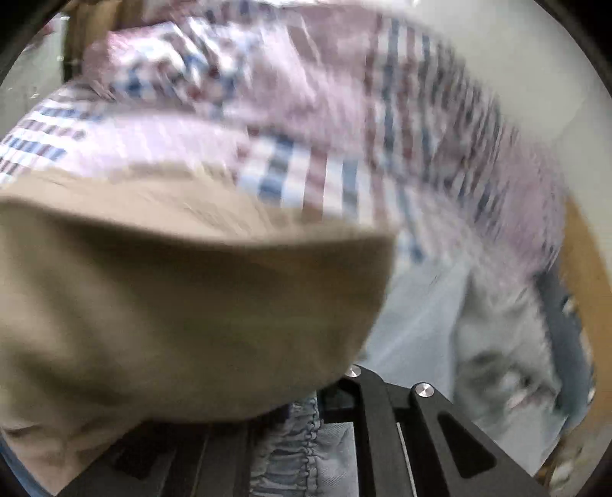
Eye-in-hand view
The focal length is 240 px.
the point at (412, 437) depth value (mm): 50
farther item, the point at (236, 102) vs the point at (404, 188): point at (404, 188)
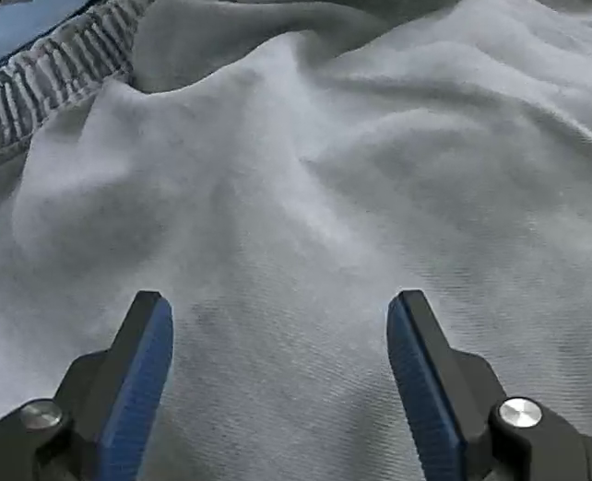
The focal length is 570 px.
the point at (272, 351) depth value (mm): 146
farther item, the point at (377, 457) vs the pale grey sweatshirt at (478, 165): pale grey sweatshirt at (478, 165)
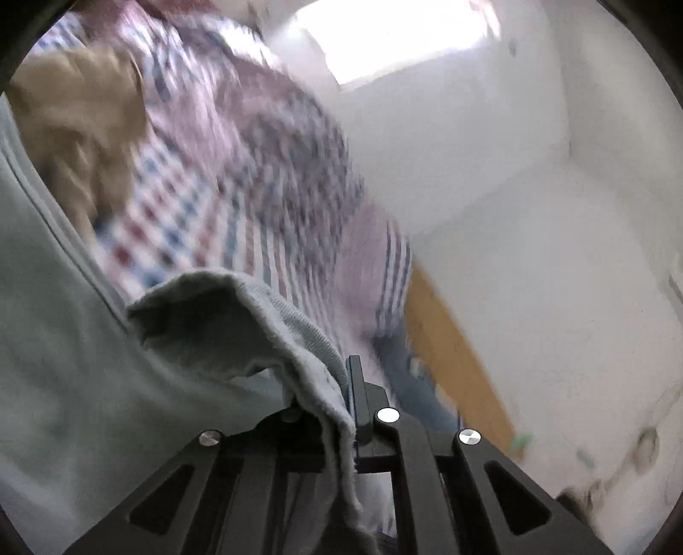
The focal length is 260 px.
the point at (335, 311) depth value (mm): 854
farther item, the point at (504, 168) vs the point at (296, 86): point at (504, 168)
